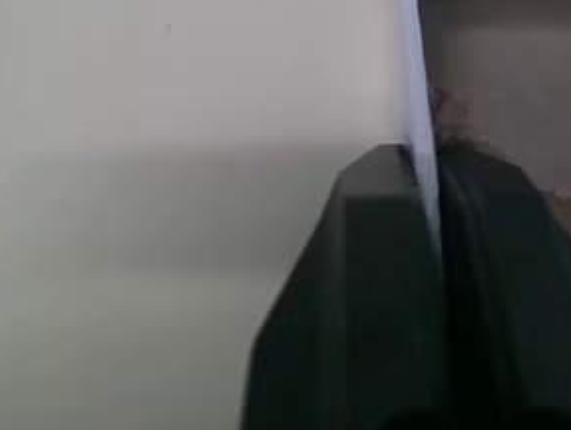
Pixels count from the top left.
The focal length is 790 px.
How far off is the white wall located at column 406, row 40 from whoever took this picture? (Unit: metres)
It's roughly 0.094 metres from the lens.
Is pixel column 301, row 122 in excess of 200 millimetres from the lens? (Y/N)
N
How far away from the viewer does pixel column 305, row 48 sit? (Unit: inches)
Close to 4.6 inches.
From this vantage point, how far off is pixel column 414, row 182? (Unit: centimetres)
That's 8.1 centimetres.
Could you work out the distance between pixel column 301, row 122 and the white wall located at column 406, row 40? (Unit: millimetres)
That's roughly 24 millimetres.
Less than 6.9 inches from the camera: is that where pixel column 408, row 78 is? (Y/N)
Y
